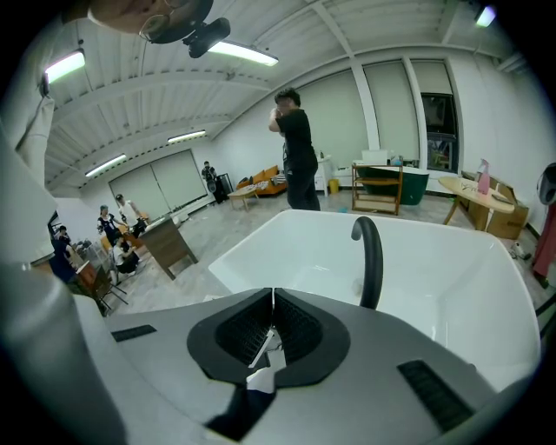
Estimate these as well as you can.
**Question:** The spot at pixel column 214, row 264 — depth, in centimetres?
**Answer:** approx. 65.3 centimetres

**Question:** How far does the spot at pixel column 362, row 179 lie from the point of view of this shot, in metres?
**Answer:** approx. 1.711 metres

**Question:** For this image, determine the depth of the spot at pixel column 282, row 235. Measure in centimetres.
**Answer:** approx. 99.4 centimetres

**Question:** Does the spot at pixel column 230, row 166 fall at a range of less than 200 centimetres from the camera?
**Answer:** no

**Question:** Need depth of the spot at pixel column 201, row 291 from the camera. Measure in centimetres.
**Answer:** approx. 121.2 centimetres

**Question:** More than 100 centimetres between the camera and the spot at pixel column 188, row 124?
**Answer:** yes

